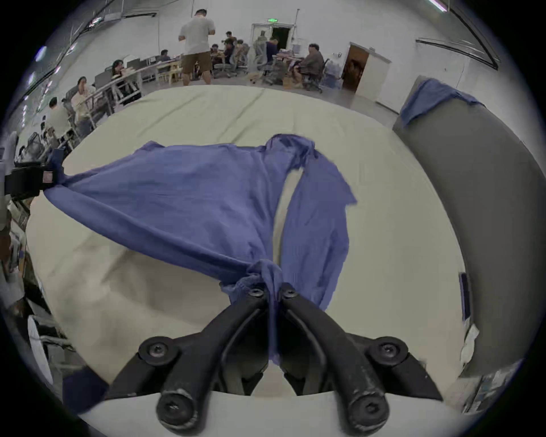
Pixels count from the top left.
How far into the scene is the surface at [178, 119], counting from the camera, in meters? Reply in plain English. Looking through the camera, the surface at [178, 119] is about 0.474 meters away.
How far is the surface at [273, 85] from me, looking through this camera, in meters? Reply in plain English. The surface at [273, 85] has a depth from the camera of 2.890 meters.
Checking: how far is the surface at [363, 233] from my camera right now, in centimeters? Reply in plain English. In camera coordinates, the surface at [363, 233] has a depth of 29.7 centimeters.
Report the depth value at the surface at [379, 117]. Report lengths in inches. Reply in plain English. The camera sees the surface at [379, 117] at a depth of 124.6 inches.
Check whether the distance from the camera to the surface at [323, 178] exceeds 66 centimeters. No.
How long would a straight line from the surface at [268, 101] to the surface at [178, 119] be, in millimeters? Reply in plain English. The surface at [268, 101] and the surface at [178, 119] sit about 427 millimeters from each other.
